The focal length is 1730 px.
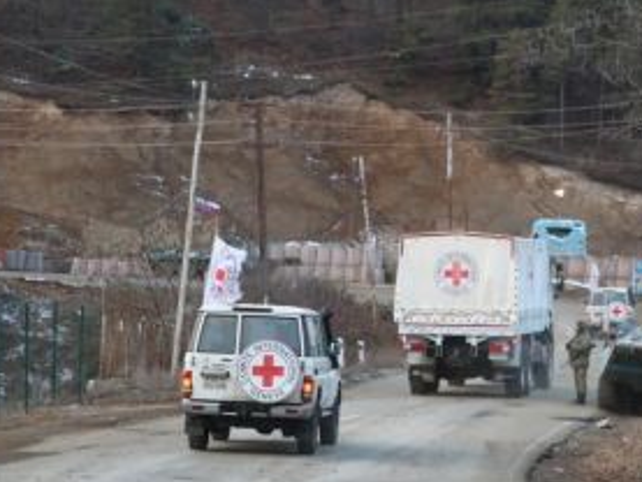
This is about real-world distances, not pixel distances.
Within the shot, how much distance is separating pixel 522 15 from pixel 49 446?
174ft

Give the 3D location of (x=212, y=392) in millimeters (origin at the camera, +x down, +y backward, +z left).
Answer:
(1953, -22389, 1398)

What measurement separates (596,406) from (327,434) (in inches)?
543

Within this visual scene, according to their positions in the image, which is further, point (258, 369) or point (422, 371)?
point (422, 371)

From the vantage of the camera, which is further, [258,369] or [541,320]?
[541,320]

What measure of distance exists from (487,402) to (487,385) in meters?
7.45

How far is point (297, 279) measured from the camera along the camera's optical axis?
2403 inches

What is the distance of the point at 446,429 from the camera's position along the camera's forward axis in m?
29.5

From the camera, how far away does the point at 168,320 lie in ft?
170

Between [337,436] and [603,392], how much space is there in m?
10.5

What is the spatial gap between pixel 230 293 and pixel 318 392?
1691 cm

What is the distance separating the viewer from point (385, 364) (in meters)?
55.5

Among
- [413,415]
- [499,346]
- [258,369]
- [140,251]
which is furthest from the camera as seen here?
[140,251]

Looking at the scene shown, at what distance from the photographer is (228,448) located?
24.2m

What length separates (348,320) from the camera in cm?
5890

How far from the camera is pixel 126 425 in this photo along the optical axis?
95.8 ft

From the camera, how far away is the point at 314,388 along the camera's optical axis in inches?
899

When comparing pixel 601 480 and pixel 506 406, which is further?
pixel 506 406

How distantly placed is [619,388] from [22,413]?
11.7 metres

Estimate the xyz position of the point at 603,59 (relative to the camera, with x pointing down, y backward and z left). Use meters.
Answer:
(-1.43, -13.49, -2.21)

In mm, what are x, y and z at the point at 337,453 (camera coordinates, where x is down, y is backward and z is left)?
(2946, -24092, -227)

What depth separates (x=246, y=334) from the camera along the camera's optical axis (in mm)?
22729

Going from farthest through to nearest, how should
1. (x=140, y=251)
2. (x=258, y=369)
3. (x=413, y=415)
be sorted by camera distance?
(x=140, y=251), (x=413, y=415), (x=258, y=369)
